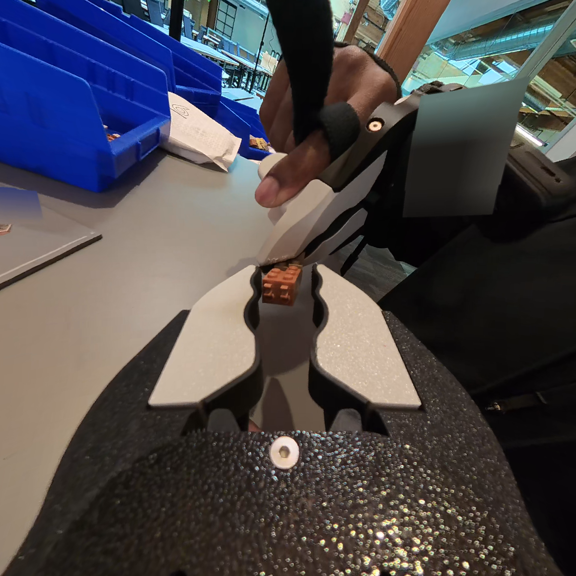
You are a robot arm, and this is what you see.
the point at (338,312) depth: 92 millimeters
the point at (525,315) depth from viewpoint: 204 millimeters
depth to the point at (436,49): 3970 millimeters
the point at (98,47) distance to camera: 318 millimeters
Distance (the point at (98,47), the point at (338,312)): 479 millimeters
